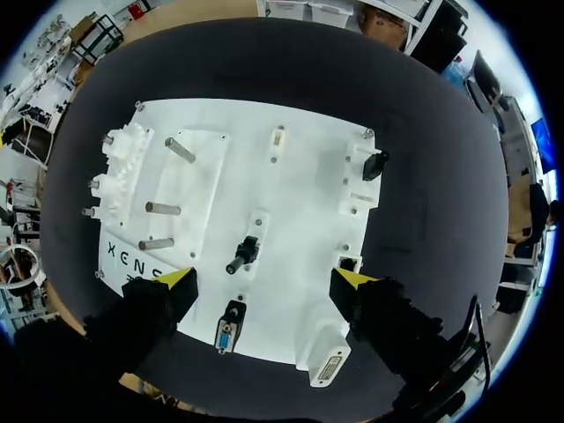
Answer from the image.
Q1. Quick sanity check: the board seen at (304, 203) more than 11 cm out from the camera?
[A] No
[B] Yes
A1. B

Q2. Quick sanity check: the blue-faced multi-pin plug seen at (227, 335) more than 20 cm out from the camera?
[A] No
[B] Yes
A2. A

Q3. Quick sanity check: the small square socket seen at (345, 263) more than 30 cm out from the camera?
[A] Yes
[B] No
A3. B

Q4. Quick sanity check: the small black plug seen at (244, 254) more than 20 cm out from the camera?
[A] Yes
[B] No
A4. B

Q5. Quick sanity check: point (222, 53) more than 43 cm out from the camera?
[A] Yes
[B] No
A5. B

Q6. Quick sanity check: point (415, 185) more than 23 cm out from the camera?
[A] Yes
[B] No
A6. B

